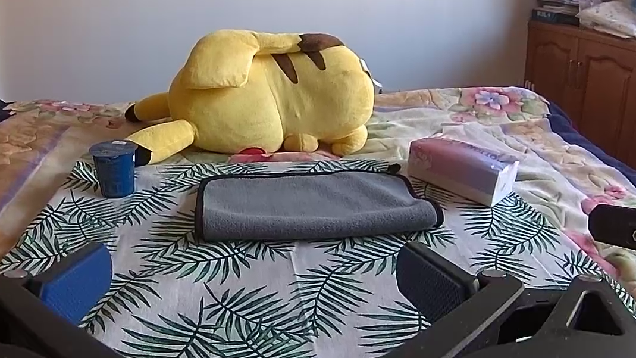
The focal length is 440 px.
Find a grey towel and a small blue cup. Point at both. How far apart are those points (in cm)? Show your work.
Grey towel: at (316, 208), depth ~ 53.3 cm
Small blue cup: at (115, 169), depth ~ 56.1 cm
Gap across the image ~ 26.2 cm
Depth gap = 56.1 - 53.3 = 2.8 cm
Total distance = sqrt(gap across the image**2 + depth gap**2) = sqrt(26.2**2 + 2.8**2) = 26.3 cm
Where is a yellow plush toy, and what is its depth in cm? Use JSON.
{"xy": [271, 100], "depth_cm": 77.4}
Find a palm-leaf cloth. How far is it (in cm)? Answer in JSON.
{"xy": [229, 303], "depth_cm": 37.8}
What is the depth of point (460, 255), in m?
0.439
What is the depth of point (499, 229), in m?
0.486
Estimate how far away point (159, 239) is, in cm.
47.9
